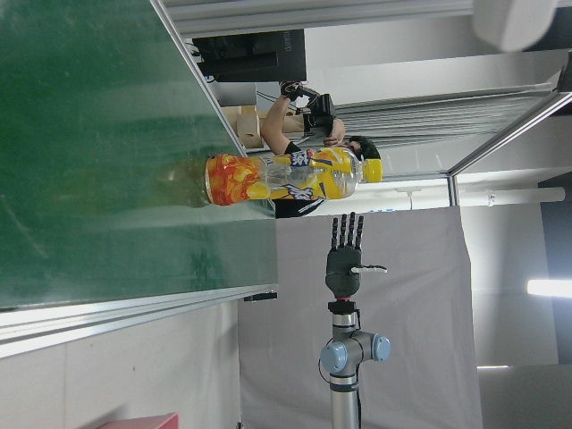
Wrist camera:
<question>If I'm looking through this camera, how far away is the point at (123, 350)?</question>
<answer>about 70.2 cm</answer>
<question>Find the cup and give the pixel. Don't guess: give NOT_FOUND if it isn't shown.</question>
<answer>NOT_FOUND</answer>
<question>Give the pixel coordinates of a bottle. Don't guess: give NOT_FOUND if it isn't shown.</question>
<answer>(308, 175)</answer>
